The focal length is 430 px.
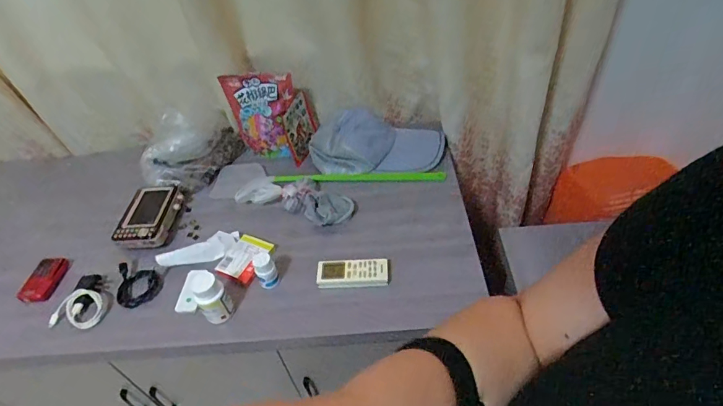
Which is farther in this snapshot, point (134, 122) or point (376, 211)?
point (134, 122)

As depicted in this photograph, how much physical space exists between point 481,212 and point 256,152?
1.823 feet

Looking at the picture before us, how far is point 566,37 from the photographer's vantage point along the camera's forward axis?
735mm

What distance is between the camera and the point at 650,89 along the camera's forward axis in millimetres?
1017

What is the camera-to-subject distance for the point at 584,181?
3.677 ft

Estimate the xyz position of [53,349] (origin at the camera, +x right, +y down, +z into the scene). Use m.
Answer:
(-0.499, 0.238, 0.696)

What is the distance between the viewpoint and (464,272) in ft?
2.475

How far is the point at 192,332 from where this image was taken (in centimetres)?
70.6

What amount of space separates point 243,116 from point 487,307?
733mm

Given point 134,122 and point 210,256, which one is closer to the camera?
point 210,256

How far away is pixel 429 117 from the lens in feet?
3.481

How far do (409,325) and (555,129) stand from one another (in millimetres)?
557

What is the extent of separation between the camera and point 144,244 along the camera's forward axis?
31.43 inches

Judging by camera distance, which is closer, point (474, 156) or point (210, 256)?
point (210, 256)

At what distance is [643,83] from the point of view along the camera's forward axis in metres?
0.989

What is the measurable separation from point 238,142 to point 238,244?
293 millimetres

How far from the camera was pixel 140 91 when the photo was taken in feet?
3.076

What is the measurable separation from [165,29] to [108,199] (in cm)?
36.7

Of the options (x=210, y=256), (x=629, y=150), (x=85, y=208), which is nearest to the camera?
(x=210, y=256)

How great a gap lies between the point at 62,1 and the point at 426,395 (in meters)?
0.942

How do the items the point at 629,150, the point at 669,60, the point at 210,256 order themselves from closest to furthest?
the point at 210,256, the point at 669,60, the point at 629,150

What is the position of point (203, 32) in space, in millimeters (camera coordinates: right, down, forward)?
(-293, -317, 799)

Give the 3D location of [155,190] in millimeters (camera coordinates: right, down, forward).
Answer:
(-429, -25, 892)
